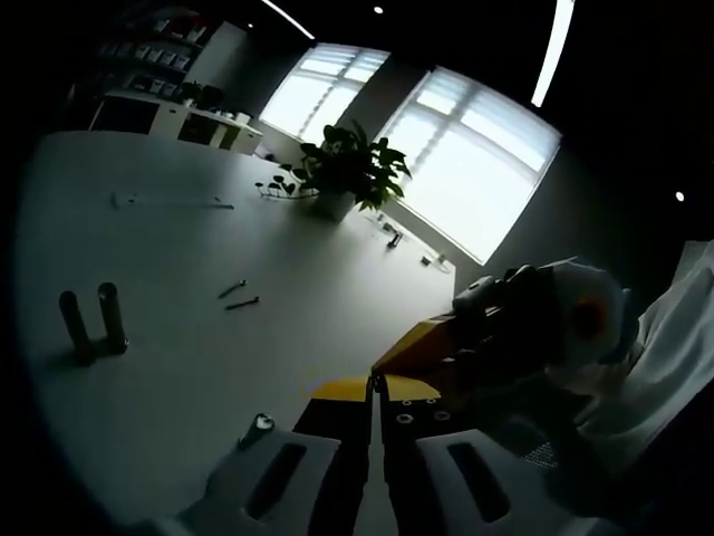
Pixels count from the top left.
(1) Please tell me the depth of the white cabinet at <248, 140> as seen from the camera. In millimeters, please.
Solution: 2466 mm
